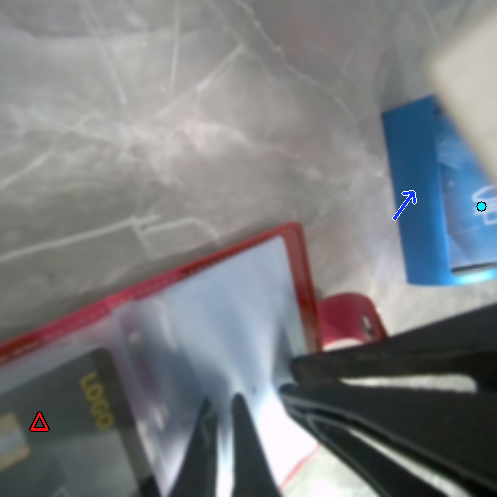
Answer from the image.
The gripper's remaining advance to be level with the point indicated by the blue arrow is 3.8 inches.
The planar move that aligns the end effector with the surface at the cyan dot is 5.5 inches to the right and 1.5 inches up.
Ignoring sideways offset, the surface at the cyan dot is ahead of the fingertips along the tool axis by 3.4 inches.
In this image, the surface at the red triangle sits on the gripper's left.
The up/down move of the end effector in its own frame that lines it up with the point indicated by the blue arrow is 1.6 inches up.
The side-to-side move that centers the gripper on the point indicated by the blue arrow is 4.2 inches to the right.
